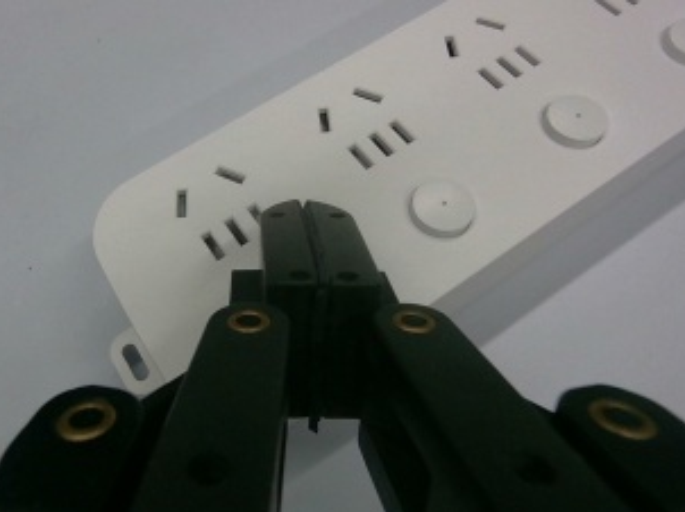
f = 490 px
What's the camera depth reading for the white power strip? No need to be exact. Tell me briefly.
About 0.12 m from the camera.
